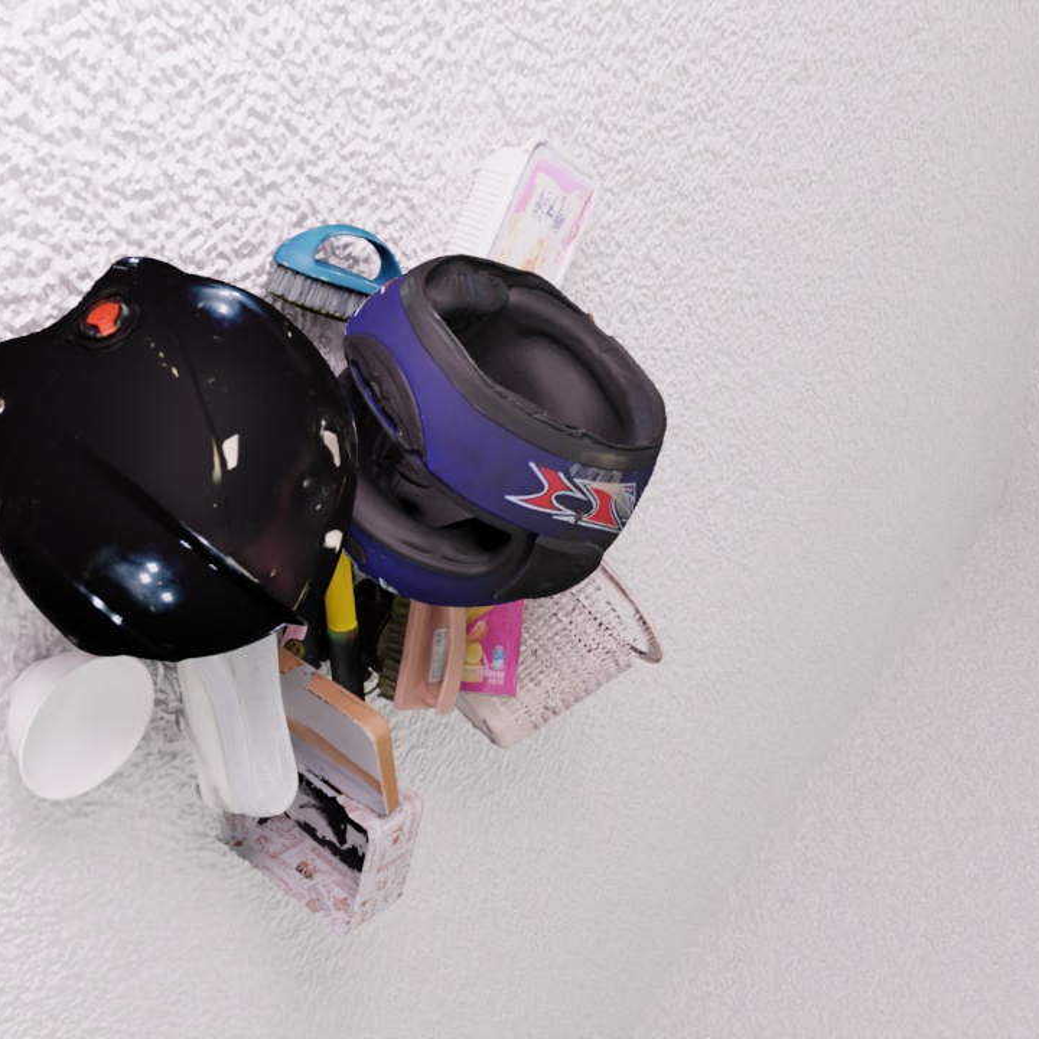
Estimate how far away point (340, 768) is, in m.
1.13
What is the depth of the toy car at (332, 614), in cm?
120.0
